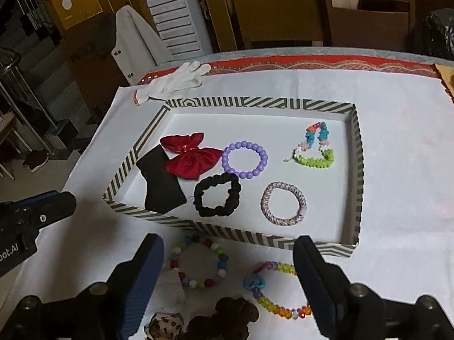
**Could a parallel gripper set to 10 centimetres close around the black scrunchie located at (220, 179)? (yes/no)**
yes

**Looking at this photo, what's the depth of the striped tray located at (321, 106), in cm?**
Depth: 35.8 centimetres.

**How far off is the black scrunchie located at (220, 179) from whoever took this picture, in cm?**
The black scrunchie located at (220, 179) sits about 33.5 centimetres away.

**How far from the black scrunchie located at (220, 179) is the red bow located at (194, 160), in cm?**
About 4.5 centimetres apart.

